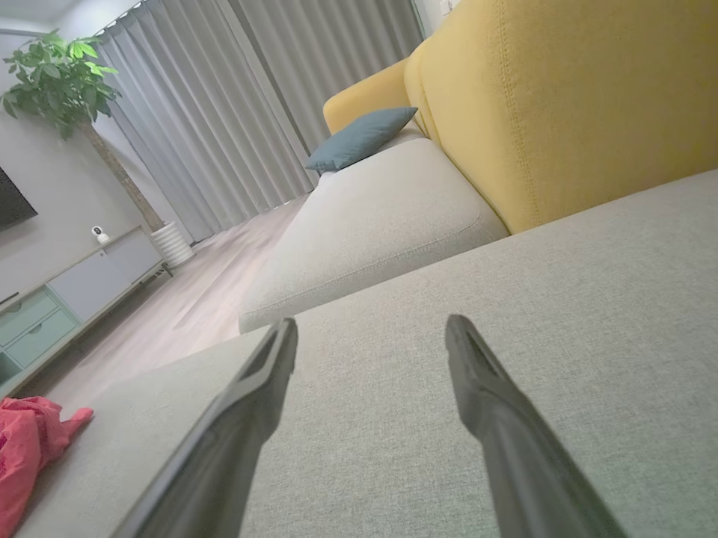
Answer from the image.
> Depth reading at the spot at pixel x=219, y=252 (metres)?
~3.22 m
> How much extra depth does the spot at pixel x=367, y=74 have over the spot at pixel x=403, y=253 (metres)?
~2.86 m
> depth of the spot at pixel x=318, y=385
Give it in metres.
~0.34 m
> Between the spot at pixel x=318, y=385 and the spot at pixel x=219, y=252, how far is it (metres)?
~3.12 m
